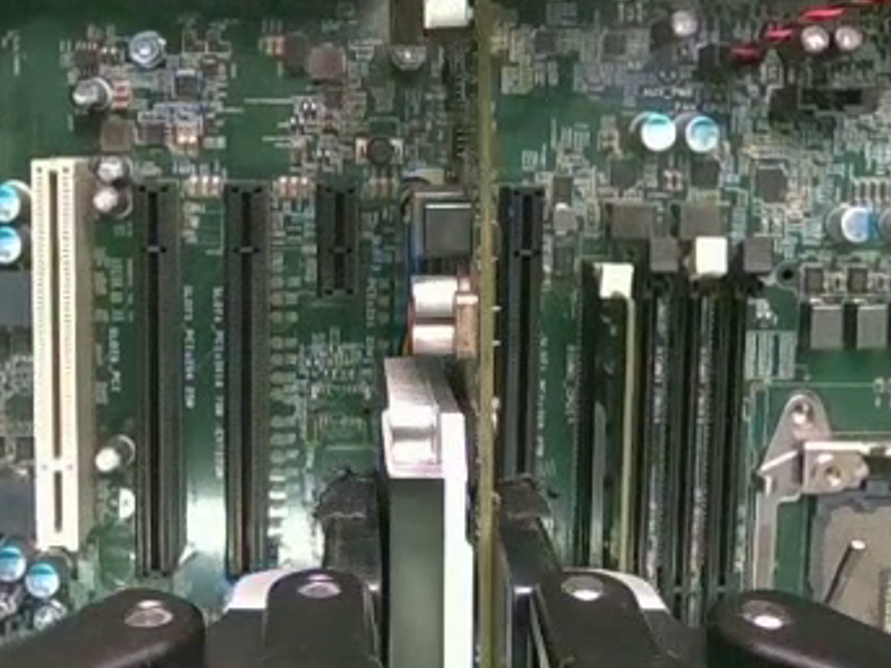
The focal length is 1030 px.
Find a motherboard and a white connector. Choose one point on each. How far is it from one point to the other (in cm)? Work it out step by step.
Motherboard: pixel (816, 331), depth ≈ 22.9 cm
White connector: pixel (58, 180), depth ≈ 22.0 cm
Difference in the image plane ≈ 17.1 cm
Depth difference = 22.9 − 22.0 = 0.9 cm
Straight-line distance = √(difference in the image plane² + depth difference²) = √(17.1² + 0.9²) = 17.1 cm
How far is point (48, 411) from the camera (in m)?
0.221
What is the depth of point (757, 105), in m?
0.232
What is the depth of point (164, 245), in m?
0.227
